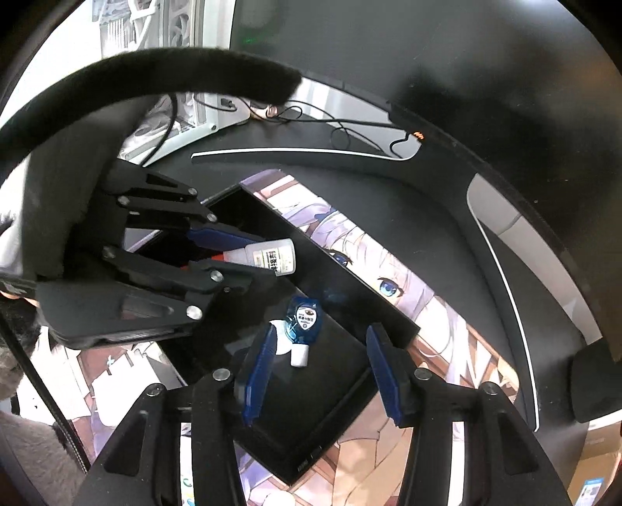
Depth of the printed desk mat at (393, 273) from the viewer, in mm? Its depth is about 249 millimeters.
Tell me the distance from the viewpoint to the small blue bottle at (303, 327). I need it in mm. Close to 180 millimeters.
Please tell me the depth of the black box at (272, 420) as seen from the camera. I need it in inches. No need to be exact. The black box at (272, 420) sits about 6 inches away.
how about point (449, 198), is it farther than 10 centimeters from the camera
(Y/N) Y
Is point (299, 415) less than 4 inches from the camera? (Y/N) N
